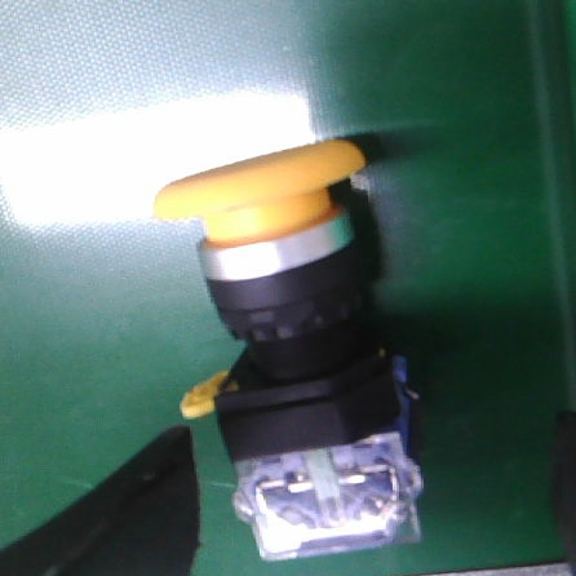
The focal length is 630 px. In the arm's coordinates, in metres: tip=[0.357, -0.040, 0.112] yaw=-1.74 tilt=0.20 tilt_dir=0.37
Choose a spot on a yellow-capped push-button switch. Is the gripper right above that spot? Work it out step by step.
Yellow-capped push-button switch: at (270, 196)
Where the gripper would land: (387, 454)
Error right in the picture ≈ -0.019 m
Error up in the picture ≈ 0.050 m
Picture right, in the arm's axes = (cos(yaw), sin(yaw)) = (cos(-1.74), sin(-1.74)) = (-0.168, -0.986)
Picture up, in the arm's axes = (-sin(yaw), cos(yaw)) = (0.986, -0.168)
Move = error right * picture right + error up * picture up = -0.019 * (-0.168, -0.986) + 0.050 * (0.986, -0.168) = (0.052, 0.010) m
New position = tip + move = (0.357, -0.040) + (0.052, 0.010) = (0.409, -0.030) m
Distance to move = sqrt(0.052^2 + 0.010^2) = 0.053 m
Lined up (within 0.02 m)? 0.053 >= 0.02, so no
